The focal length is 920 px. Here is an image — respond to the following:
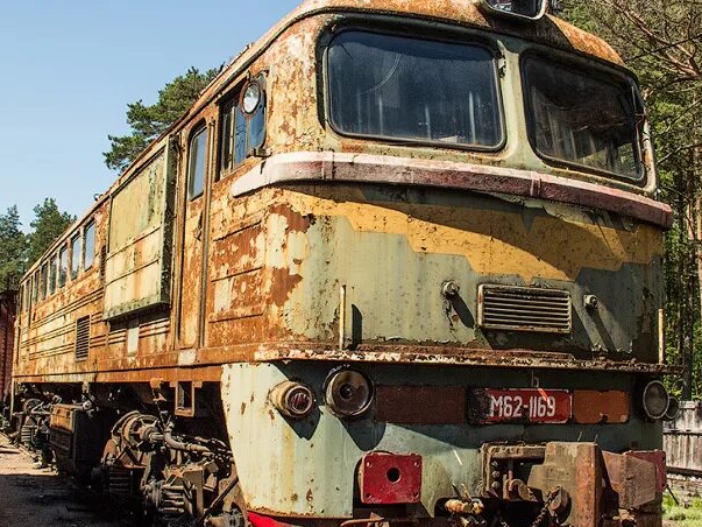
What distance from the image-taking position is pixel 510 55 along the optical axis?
17.5 ft

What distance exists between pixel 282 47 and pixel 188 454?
312 centimetres

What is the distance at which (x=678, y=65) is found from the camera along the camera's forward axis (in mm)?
15112

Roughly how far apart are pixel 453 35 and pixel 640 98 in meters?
1.52

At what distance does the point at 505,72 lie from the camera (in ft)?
17.4

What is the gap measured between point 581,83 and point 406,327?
2.09 m

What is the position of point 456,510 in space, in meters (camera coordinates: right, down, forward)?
(0.52, 1.21, 4.52)

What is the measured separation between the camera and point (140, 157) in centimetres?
806

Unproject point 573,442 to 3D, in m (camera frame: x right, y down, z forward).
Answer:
(1.19, 0.96, 4.94)

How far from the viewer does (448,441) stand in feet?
15.5

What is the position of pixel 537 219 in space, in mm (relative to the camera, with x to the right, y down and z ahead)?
(1030, -241, 5122)

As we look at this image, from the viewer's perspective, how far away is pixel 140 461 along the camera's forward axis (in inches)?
321

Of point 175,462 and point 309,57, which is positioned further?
point 175,462

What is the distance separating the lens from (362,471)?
14.7 ft

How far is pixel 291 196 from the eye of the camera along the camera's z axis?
15.5 ft

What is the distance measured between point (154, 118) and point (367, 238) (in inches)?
1432

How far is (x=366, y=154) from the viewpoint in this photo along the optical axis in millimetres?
4769

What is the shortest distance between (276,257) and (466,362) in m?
1.11

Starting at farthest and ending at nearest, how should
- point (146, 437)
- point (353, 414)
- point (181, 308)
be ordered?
point (146, 437), point (181, 308), point (353, 414)

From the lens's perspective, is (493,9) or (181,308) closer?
(493,9)

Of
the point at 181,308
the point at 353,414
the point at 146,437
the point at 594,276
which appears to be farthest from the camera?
the point at 146,437

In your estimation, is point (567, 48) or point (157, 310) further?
point (157, 310)

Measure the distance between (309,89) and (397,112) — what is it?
1.67 feet
